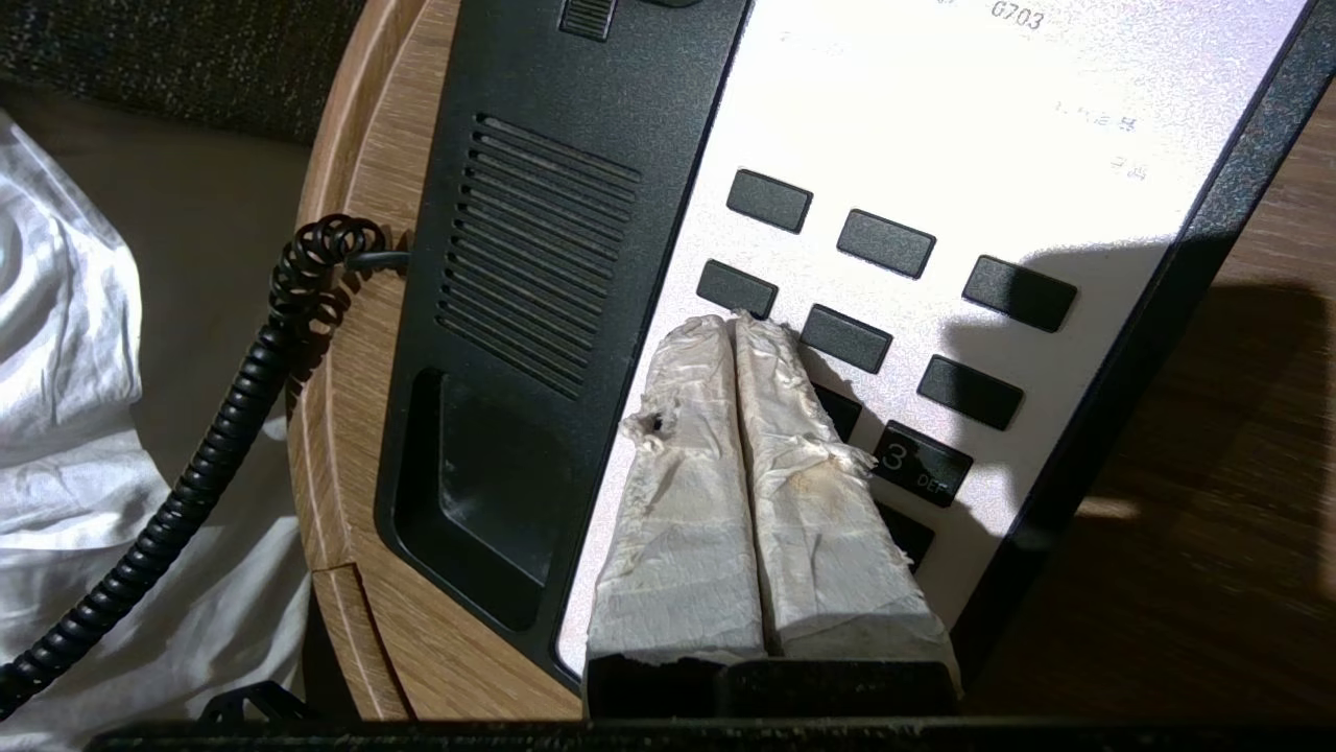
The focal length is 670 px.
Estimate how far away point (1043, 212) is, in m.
0.100
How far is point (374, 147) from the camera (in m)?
0.217
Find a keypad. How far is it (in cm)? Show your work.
Location: (887, 245)
Edge pixels: (843, 228), (928, 259)
Span in pixels = √((928 − 843)² + (259 − 228)²) = 90 px
Physical span ≈ 1.5 cm
Depth = focal length × physical span / span in pixels = 670 × 1.5 / 90 = 11.2 cm
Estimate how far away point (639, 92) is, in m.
0.125
